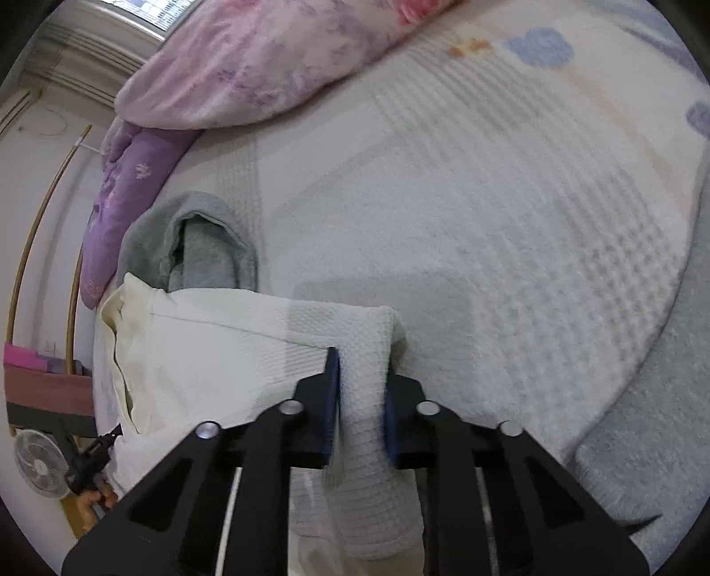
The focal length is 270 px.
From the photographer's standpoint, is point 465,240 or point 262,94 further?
point 262,94

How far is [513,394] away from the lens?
9.6 centimetres

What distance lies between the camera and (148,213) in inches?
9.29

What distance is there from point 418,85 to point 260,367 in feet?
0.70

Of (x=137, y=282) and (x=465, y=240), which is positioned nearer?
(x=465, y=240)

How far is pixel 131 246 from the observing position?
24.4 cm

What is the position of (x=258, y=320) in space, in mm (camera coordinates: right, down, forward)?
(-53, 18, 145)

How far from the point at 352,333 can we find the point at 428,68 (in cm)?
19.9

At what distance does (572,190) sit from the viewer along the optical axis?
96mm

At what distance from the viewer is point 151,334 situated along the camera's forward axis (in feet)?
0.61

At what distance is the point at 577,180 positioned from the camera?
9.4 cm

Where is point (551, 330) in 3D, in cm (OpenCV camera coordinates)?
(8.4, 1.9, 9.3)

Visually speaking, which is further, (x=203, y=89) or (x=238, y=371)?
(x=203, y=89)

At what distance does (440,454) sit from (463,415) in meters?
0.05

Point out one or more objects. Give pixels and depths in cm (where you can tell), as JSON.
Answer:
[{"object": "grey blanket", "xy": [657, 426]}, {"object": "grey garment", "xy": [200, 248], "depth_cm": 20.5}]

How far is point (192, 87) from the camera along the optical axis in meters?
0.23

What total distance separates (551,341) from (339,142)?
183 mm

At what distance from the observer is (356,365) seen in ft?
0.35
